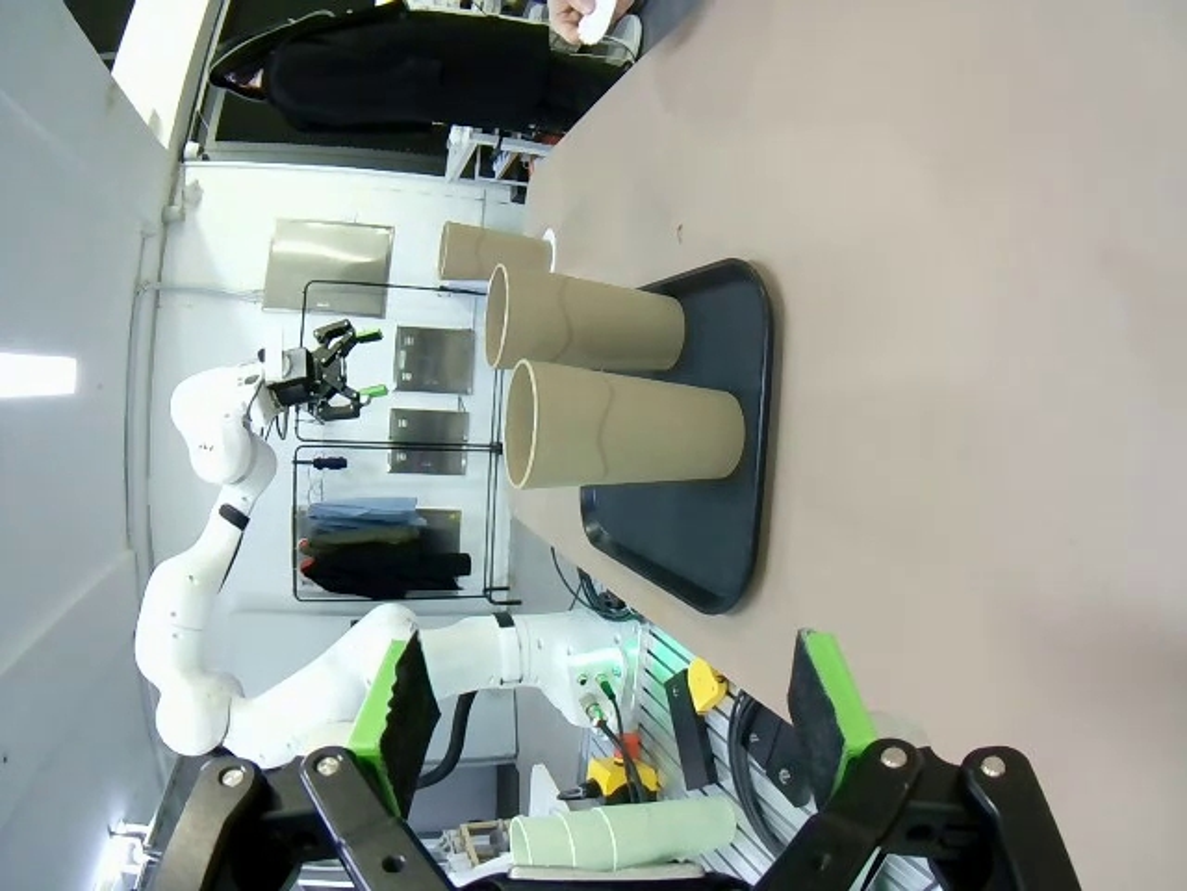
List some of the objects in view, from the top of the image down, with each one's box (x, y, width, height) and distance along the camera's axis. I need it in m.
- beige cup: [438, 223, 115, 59], 0.890 m
- black tray: [581, 260, 192, 354], 0.530 m
- beige cup: [484, 264, 200, 107], 0.499 m
- beige cup: [504, 360, 242, 128], 0.414 m
- blue garment: [308, 497, 119, 38], 3.914 m

